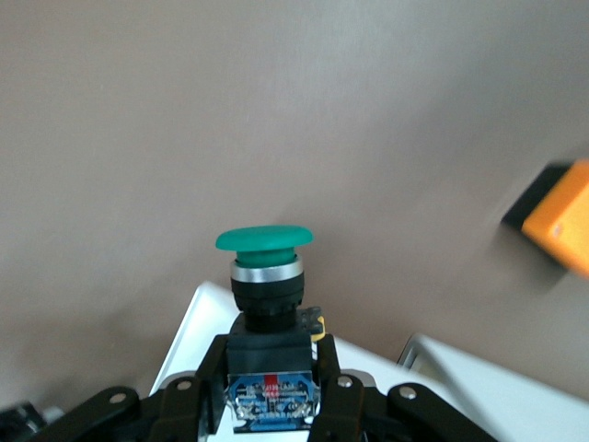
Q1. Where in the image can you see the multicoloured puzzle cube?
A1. Not found.

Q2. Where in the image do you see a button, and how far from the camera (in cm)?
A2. x=264, y=277, 14 cm

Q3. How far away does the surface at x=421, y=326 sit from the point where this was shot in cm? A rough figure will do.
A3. Roughly 35 cm.

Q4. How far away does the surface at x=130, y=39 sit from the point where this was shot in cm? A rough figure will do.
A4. Roughly 30 cm.

